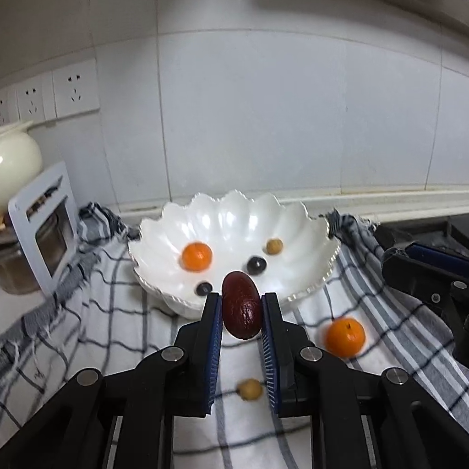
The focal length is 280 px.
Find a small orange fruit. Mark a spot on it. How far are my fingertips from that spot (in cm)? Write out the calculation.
Where the fingertips would meet: at (240, 301), depth: about 13.1 cm
Small orange fruit: at (196, 255), depth: about 39.3 cm
Ahead = object depth - fingertip depth = 39.3 - 13.1 = 26.2 cm
Right of the fingertips: about -6.2 cm
Down from the fingertips: about 0.4 cm
Distance = sqrt(ahead^2 + right^2 + down^2) = sqrt(26.2^2 + (-6.2)^2 + 0.4^2) = 26.9 cm
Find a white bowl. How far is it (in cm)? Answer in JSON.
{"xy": [304, 234], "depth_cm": 43.7}
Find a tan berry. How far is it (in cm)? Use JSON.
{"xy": [250, 389], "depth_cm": 23.5}
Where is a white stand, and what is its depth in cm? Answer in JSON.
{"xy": [45, 234], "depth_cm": 35.9}
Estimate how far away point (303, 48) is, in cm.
40.1
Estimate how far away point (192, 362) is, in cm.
7.8
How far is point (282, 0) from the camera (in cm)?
35.2
